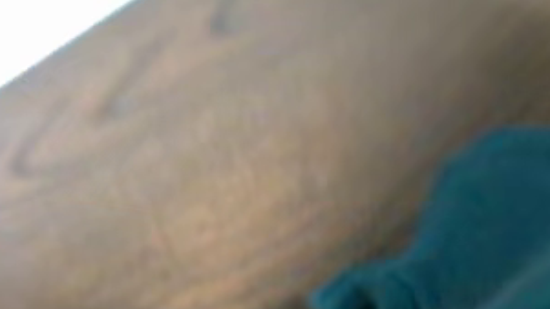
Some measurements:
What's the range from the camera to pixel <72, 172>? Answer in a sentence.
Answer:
The estimated depth of pixel <72, 172> from the camera is 0.592 m.
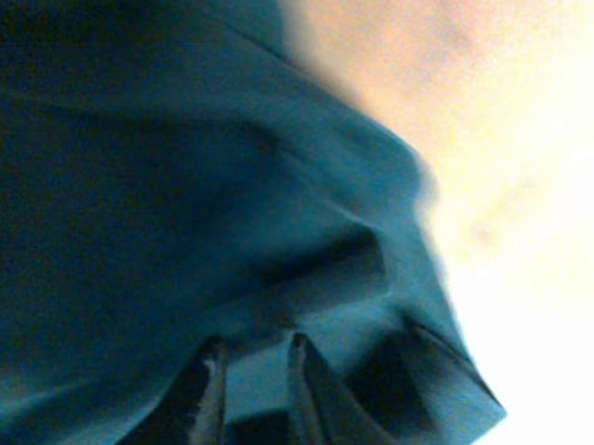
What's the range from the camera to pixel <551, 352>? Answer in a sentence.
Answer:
The estimated depth of pixel <551, 352> from the camera is 0.147 m.
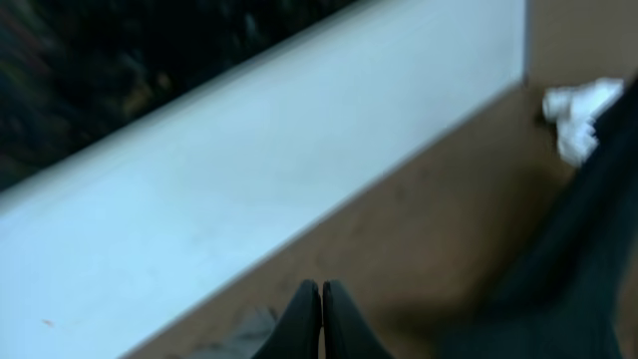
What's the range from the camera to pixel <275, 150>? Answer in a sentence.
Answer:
The estimated depth of pixel <275, 150> from the camera is 0.651 m.
